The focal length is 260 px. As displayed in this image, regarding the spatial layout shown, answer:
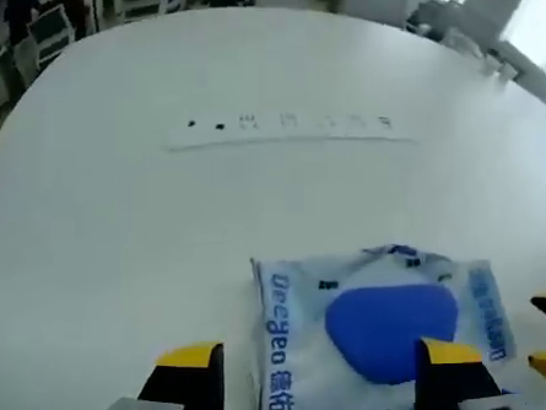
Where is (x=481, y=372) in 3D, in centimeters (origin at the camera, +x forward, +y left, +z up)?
(5.1, -6.7, -5.4)

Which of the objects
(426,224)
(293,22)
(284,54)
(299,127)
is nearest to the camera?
(426,224)

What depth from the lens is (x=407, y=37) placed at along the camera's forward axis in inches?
24.78

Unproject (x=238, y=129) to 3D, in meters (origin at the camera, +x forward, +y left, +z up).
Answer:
(0.272, 0.038, 0.081)

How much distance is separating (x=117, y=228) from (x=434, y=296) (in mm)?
274

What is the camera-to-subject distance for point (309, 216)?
0.217 m

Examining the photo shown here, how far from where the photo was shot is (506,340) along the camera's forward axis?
12.8 cm

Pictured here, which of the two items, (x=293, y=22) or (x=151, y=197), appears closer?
(x=151, y=197)

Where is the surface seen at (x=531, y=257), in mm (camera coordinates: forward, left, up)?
(210, -338, -58)

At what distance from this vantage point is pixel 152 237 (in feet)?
0.645

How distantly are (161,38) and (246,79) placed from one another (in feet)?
0.960

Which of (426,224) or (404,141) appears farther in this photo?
(404,141)

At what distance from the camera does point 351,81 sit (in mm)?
360

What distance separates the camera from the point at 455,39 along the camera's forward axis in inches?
45.92

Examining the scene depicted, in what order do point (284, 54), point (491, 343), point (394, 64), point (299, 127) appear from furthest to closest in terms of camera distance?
point (394, 64)
point (284, 54)
point (299, 127)
point (491, 343)

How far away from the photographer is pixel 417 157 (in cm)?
27.6

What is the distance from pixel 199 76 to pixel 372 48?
0.388m

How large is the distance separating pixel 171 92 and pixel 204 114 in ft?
0.262

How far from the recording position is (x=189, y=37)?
16.97 inches

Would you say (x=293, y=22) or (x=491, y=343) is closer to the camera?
(x=491, y=343)

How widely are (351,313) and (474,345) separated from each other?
4.70 inches

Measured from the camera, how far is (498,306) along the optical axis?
0.148 meters

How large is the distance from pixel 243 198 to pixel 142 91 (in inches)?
9.66
